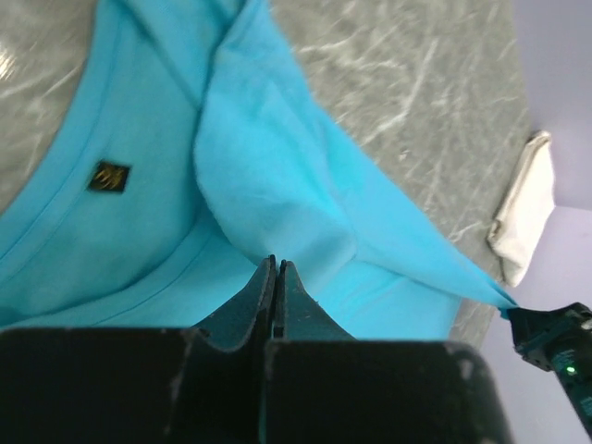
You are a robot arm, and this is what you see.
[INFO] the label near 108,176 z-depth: 183 millimetres.
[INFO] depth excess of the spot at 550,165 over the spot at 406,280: 257 millimetres.
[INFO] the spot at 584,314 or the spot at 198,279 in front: The spot at 198,279.
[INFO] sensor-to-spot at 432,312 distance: 536 millimetres.
